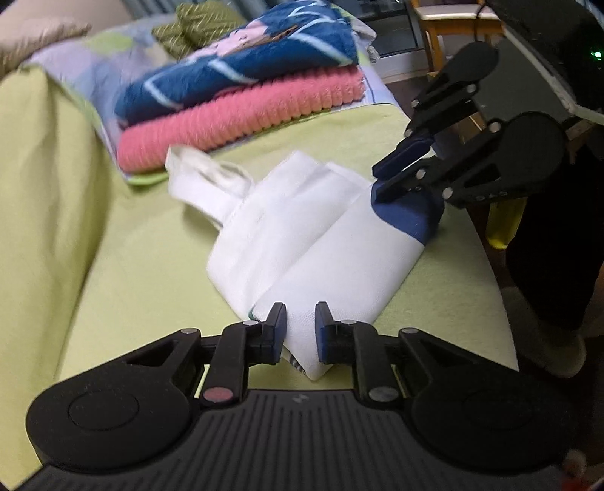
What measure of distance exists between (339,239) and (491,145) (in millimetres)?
123

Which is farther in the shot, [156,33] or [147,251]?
[156,33]

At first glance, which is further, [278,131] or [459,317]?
[278,131]

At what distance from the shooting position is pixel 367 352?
0.293 feet

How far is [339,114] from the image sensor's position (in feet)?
1.34

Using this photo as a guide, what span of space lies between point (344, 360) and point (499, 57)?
0.699ft

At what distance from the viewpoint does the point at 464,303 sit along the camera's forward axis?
6.96 inches

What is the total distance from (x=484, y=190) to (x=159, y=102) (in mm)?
533

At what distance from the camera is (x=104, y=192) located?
18.75 inches

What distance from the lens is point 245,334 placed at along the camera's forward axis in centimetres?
10.6

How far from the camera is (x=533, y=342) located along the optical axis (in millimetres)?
390

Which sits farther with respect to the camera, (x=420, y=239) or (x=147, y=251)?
(x=147, y=251)

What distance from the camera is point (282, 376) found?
18.4 cm

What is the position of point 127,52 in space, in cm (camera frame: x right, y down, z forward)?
(-47.0, -52.8, 48.7)

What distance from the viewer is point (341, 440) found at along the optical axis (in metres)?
0.05

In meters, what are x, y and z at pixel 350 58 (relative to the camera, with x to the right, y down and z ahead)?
(0.066, -0.290, 0.345)

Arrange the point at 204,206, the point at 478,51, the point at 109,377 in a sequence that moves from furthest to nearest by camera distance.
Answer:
the point at 204,206 → the point at 478,51 → the point at 109,377

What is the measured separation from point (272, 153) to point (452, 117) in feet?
0.96

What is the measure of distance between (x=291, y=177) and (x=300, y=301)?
113mm

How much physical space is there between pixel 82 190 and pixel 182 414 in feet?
1.81

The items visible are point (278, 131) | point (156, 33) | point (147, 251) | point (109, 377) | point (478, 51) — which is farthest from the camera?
point (156, 33)

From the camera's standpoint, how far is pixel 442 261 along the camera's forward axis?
0.665ft

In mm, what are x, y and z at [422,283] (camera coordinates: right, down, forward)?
(85, 22, 195)
